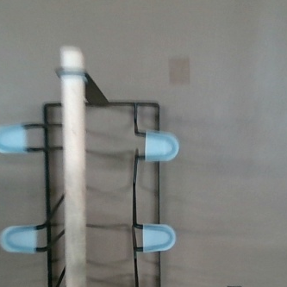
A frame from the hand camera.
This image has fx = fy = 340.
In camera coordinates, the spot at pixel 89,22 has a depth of 38.8 centimetres.
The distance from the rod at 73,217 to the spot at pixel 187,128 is 21.2 centimetres.
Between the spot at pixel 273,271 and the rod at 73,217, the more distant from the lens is the spot at pixel 273,271.
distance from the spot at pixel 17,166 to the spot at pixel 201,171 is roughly 21.3 centimetres
